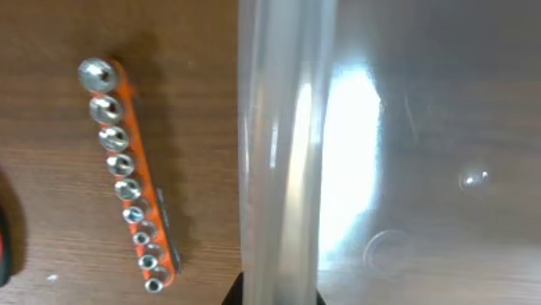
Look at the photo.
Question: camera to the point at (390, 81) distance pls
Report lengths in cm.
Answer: about 22.3 cm

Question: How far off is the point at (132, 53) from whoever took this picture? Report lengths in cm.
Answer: about 22.8 cm

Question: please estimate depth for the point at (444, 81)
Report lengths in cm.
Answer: about 22.2 cm

